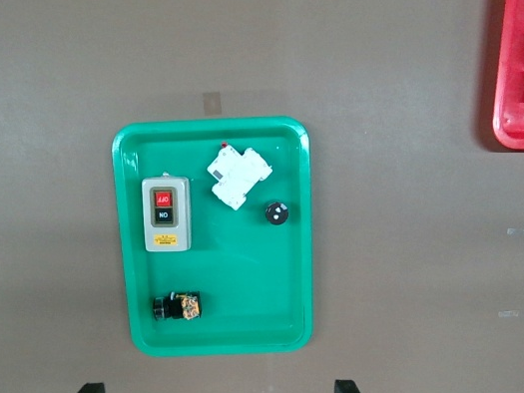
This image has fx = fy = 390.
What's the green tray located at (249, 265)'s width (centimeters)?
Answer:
The green tray located at (249, 265): about 26.1 cm.
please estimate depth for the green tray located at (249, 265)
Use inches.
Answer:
Around 22.4 in.
